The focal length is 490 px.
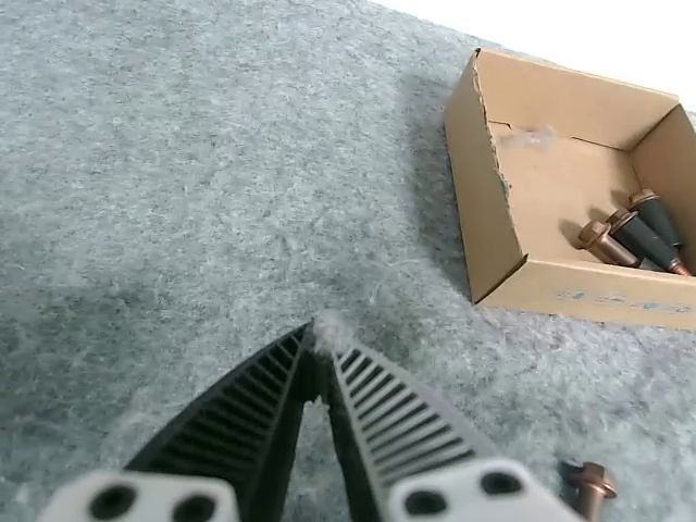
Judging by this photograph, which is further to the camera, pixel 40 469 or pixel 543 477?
pixel 543 477

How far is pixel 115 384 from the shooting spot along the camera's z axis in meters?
0.195

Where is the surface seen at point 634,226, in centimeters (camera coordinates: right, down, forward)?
(16.9, -2.0, 29.2)

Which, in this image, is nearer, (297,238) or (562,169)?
(297,238)

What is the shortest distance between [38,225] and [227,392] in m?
0.172

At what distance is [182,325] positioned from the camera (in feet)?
0.701

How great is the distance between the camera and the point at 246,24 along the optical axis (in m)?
0.332

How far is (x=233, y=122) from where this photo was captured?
28.3 centimetres

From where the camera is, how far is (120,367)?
0.199m

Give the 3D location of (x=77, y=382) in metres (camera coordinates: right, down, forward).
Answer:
(-0.106, 0.048, 0.193)

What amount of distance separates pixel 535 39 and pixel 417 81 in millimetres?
130

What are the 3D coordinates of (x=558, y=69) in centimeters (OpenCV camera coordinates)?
(13.0, -11.8, 30.4)

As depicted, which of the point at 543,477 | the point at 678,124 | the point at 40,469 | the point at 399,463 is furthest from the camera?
the point at 678,124

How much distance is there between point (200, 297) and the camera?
8.77 inches

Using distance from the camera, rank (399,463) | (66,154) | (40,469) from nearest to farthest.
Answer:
(399,463) → (40,469) → (66,154)

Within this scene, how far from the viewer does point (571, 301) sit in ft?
0.825

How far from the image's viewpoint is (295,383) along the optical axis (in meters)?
0.110

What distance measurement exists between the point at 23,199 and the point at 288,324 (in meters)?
0.135

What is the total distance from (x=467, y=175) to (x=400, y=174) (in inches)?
1.54

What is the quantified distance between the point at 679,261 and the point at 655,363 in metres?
0.067

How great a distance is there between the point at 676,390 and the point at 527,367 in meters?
0.086

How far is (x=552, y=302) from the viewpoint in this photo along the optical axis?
0.829 ft

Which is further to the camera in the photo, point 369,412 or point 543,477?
point 543,477
